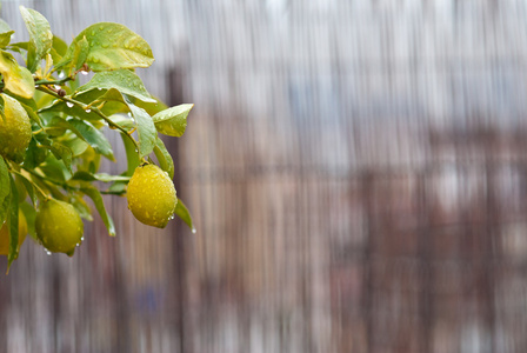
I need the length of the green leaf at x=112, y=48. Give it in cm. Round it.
approximately 9 cm
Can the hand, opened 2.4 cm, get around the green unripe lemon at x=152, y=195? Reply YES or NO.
NO
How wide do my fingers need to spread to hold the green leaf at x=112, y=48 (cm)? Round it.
approximately 5 cm
